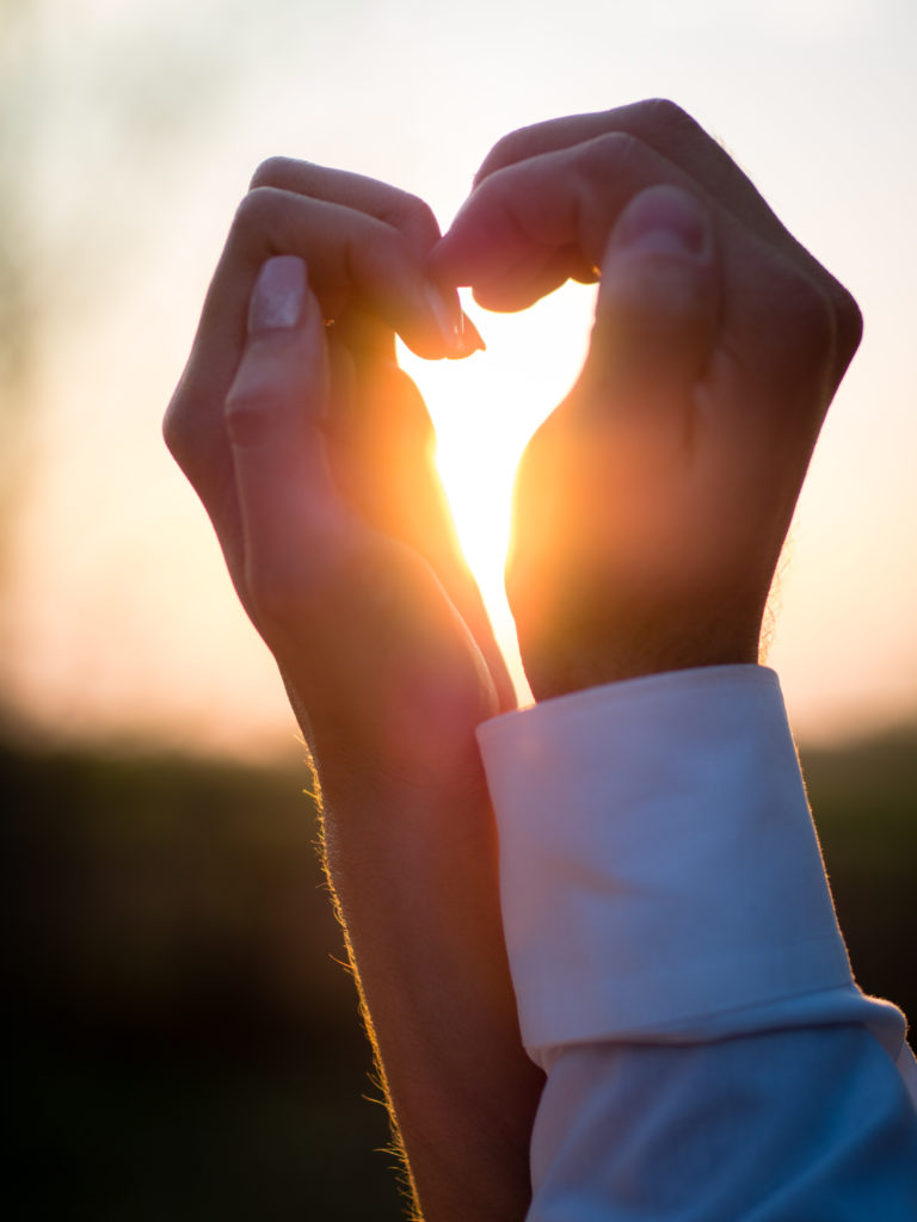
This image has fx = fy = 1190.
- the white shirt cuff width estimate: 2.6in.
